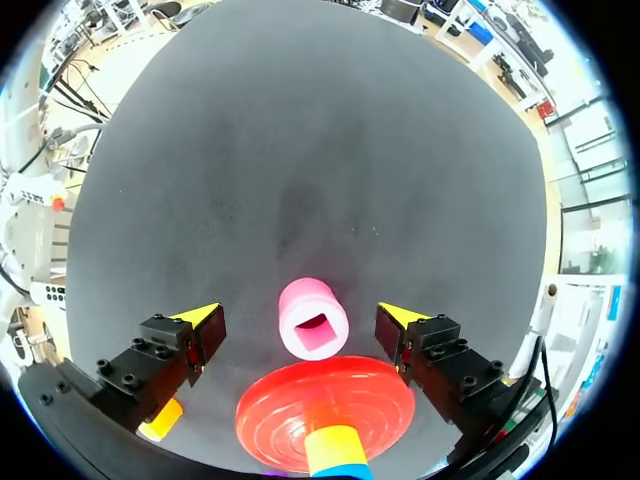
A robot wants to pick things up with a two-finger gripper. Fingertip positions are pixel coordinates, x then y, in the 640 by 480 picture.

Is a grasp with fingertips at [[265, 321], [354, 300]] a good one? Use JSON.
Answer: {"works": true}

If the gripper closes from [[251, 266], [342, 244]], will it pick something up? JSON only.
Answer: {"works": false, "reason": "misses"}

